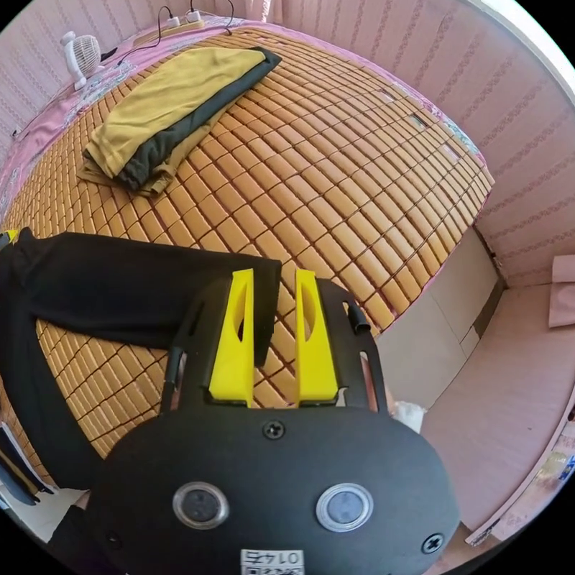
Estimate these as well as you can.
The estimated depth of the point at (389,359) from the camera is 695 mm.
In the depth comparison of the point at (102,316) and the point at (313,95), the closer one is the point at (102,316).
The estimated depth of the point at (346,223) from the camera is 192 mm.
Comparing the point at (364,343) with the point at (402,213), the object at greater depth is the point at (402,213).
